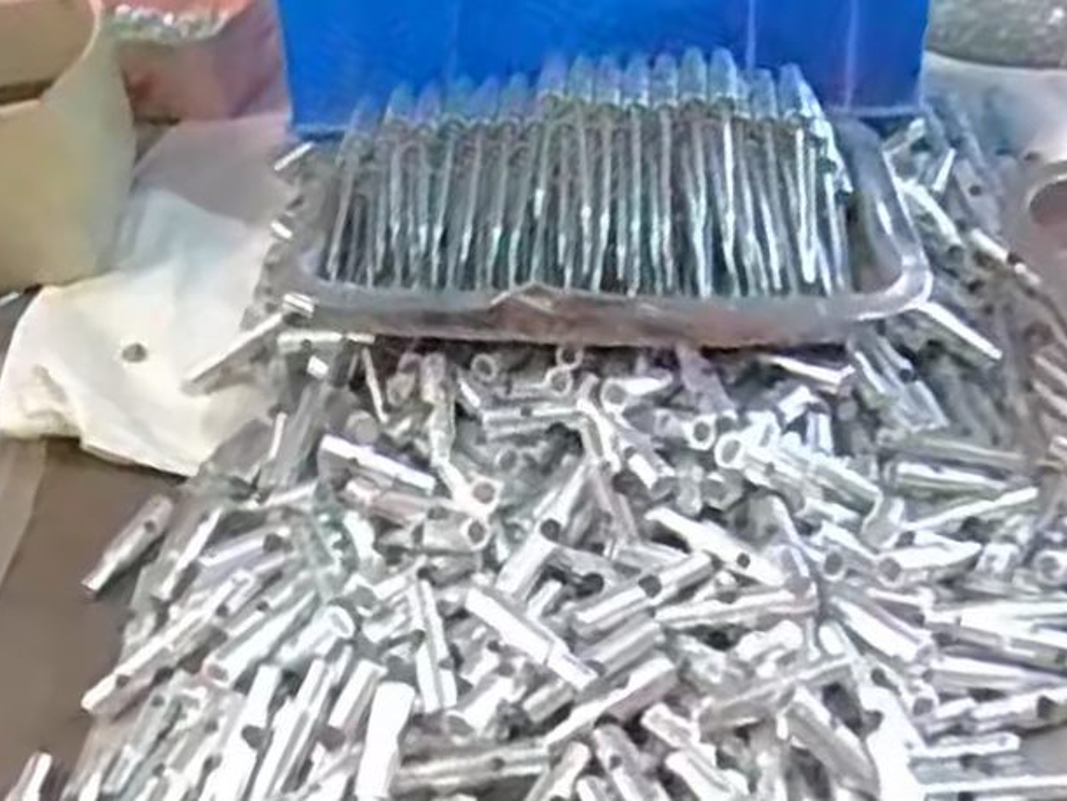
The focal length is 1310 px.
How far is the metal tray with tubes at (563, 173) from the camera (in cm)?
55.9
